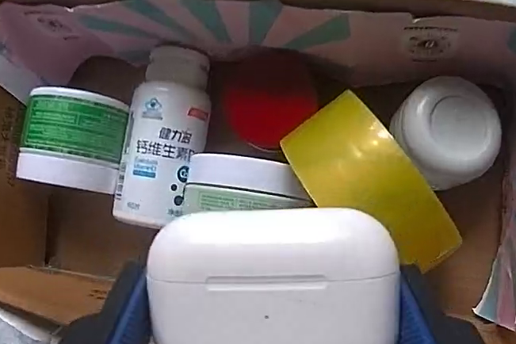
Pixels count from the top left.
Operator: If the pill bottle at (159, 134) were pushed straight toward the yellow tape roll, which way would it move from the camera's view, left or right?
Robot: right
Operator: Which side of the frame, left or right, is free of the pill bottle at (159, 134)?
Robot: right
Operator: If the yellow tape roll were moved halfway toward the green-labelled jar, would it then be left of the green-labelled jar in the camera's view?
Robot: no
